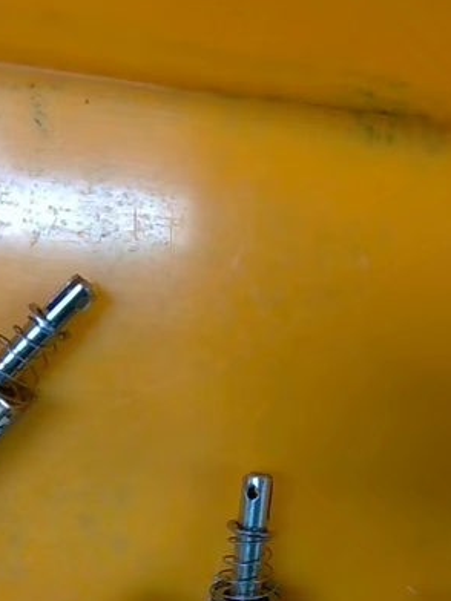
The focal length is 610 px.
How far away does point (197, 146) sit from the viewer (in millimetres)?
117

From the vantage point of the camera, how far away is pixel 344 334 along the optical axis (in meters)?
0.116

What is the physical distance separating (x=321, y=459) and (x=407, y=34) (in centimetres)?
7.4

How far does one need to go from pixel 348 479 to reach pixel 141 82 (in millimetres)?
85

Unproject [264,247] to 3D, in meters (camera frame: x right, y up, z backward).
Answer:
(0.008, 0.010, -0.117)

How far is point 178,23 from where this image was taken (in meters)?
0.095

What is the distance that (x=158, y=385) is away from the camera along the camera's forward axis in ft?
0.381

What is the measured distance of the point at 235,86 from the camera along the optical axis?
0.114 metres

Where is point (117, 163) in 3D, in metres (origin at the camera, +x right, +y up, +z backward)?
(-0.020, 0.025, -0.118)

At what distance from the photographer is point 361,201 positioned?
0.116 m

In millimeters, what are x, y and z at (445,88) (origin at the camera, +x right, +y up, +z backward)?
(37, 35, -102)

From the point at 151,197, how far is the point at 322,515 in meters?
0.070

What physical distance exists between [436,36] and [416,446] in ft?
0.236

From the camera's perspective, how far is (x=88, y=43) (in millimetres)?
106

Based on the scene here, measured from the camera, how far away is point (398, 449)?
0.115m

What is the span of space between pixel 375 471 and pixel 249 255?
4.9cm

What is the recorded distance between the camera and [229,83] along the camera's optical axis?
0.369ft

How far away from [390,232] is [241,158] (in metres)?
0.032
